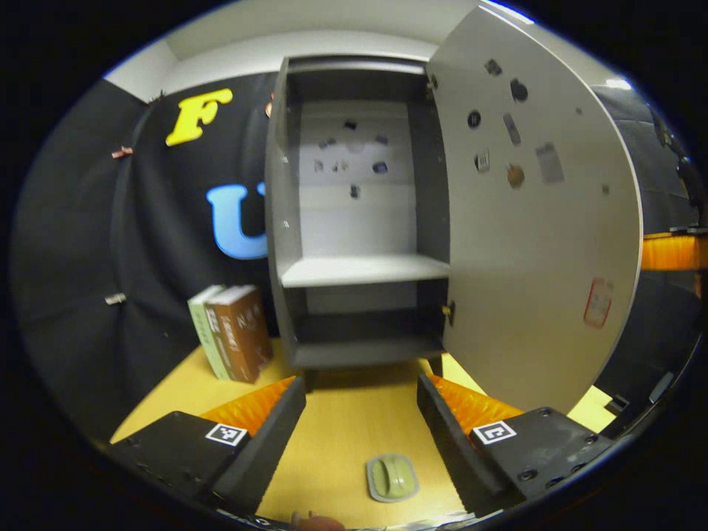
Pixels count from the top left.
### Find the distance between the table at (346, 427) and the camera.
The camera is 370 mm from the table at (346, 427).

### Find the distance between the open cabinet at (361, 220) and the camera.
The camera is 718 mm from the open cabinet at (361, 220).

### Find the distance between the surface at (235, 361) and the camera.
The camera is 494 mm from the surface at (235, 361).

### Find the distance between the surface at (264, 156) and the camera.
The camera is 795 mm from the surface at (264, 156).

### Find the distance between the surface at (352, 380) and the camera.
The camera is 533 mm from the surface at (352, 380).

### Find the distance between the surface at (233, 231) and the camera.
The camera is 813 mm from the surface at (233, 231).

